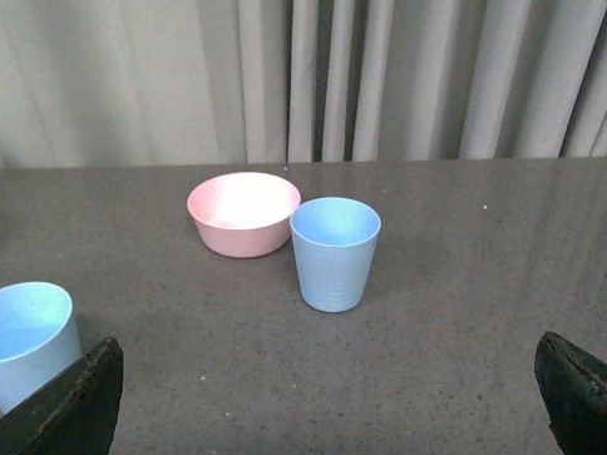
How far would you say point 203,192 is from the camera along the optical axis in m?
0.551

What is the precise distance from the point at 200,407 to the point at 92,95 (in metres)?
0.478

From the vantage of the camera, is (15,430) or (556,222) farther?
(556,222)

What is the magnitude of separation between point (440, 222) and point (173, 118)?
1.227ft

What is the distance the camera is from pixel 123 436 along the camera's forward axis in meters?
0.336

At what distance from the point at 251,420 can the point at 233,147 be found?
17.07 inches

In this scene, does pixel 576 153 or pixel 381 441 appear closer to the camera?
pixel 381 441

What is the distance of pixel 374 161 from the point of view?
0.720 metres

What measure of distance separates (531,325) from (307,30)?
40.7 cm

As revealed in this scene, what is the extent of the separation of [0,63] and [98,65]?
12.2 centimetres

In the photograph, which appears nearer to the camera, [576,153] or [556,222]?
[556,222]

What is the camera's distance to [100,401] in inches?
3.38

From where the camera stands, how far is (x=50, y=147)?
688 millimetres

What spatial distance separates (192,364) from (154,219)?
0.235 meters

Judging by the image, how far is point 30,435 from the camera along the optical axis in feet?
0.225

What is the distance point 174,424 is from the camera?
345 mm

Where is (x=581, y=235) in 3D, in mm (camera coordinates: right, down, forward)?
(306, 8, 558)

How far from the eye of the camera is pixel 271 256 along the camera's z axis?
20.32 inches

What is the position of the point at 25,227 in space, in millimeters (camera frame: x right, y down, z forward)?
(-321, 0, 564)

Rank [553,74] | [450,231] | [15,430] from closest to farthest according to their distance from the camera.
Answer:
[15,430]
[450,231]
[553,74]

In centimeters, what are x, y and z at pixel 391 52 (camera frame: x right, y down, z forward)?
(11.1, -22.1, 63.6)

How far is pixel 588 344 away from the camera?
0.417 m

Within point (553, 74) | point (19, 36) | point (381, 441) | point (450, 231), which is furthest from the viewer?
point (553, 74)
